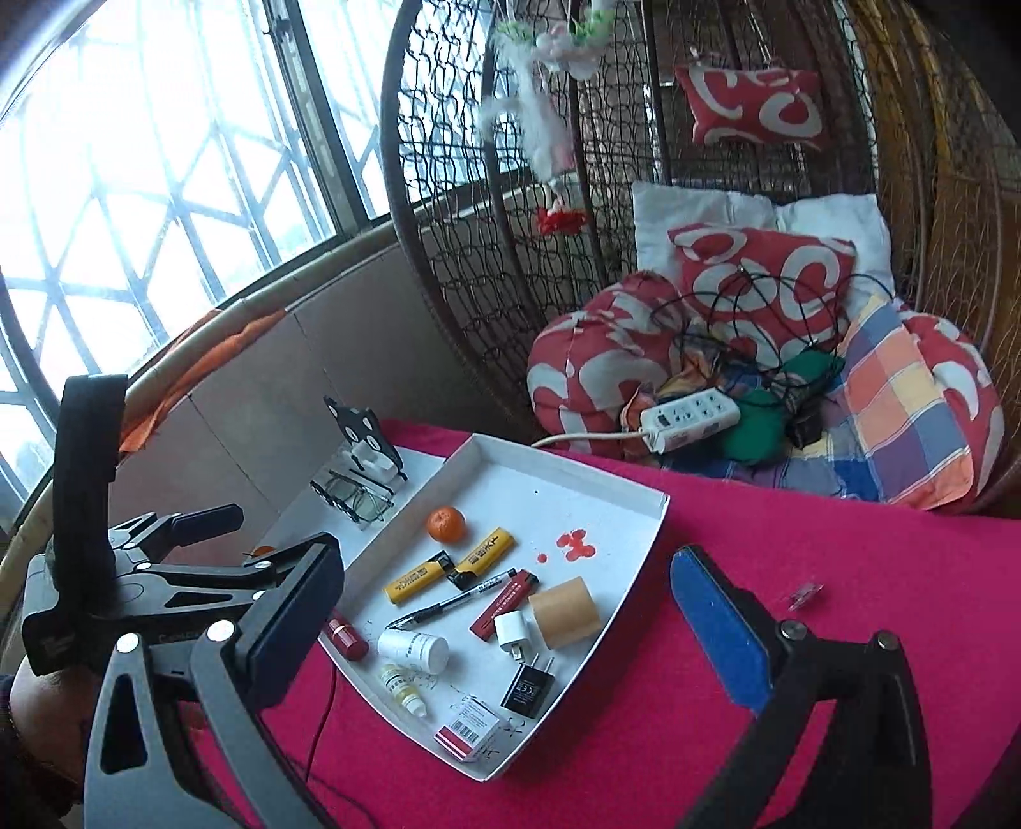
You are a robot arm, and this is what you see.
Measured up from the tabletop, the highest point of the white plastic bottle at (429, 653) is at 3.9cm.
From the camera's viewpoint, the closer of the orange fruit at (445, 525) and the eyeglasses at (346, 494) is the orange fruit.
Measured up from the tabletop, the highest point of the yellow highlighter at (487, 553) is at 1.6cm.
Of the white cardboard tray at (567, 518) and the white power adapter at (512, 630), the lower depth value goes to the white power adapter.
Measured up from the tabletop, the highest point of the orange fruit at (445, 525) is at 3.3cm.
